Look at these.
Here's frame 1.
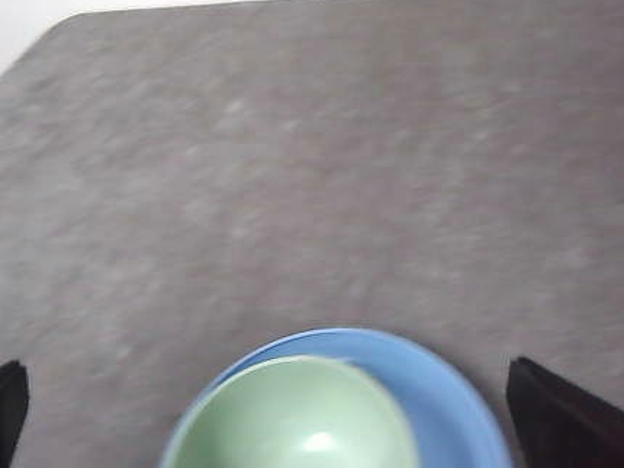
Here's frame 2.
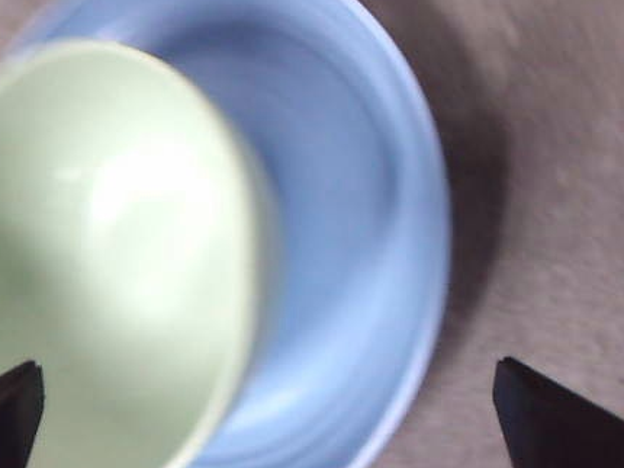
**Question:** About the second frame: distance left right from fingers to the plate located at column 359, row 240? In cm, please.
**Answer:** 2.9 centimeters right

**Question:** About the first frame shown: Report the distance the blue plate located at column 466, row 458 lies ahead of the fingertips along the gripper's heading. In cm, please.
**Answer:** 18.5 centimeters

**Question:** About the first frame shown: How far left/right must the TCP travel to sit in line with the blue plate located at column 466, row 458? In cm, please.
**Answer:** 10.9 centimeters right

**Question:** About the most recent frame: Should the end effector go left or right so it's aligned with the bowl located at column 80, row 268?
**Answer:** Left

